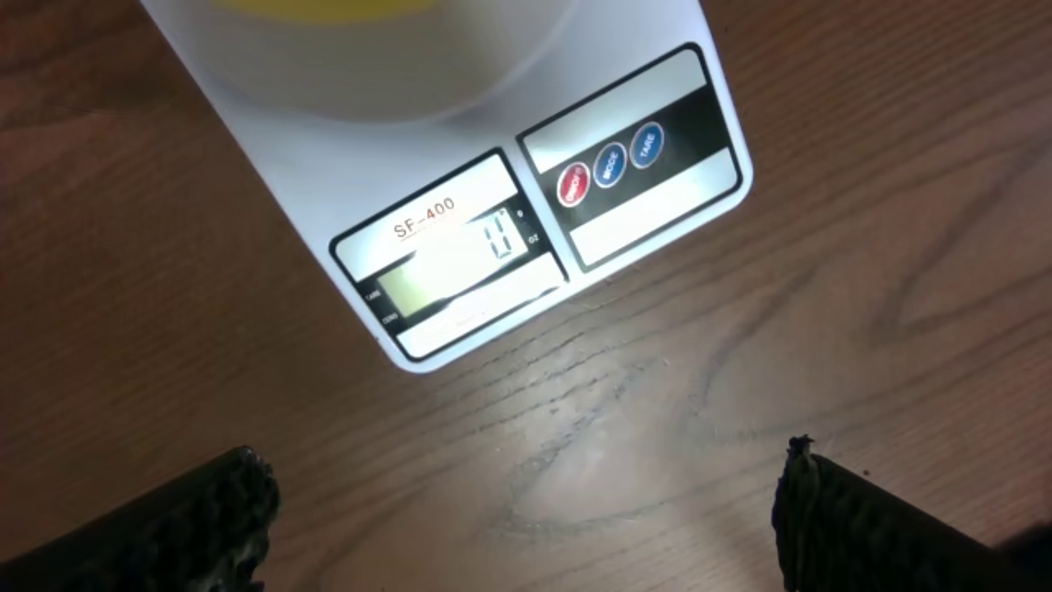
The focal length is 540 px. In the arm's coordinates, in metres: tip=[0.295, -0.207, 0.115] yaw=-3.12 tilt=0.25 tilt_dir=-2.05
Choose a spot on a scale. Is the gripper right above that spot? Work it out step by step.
Scale: pixel (469, 212)
Going straight down, the gripper lands at: (491, 319)
Gap right in the image ≈ -0.007 m
Gap up in the image ≈ 0.040 m
Image right, in the arm's axes = (cos(yaw), sin(yaw)) = (cos(-3.12), sin(-3.12)) = (-1.000, -0.022)
Image up, in the arm's axes = (-sin(yaw), cos(yaw)) = (0.022, -1.000)
Move = gap right × image right + gap up × image up = -0.007 × (-1.000, -0.022) + 0.040 × (0.022, -1.000) = (0.008, -0.040) m
Target = tip + move = (0.295, -0.207) + (0.008, -0.040) = (0.303, -0.247) m
Distance to move = √(0.008² + (-0.040)²) = 0.041 m
Lined up (within 0.02 m)? 0.041 ≥ 0.02, so no
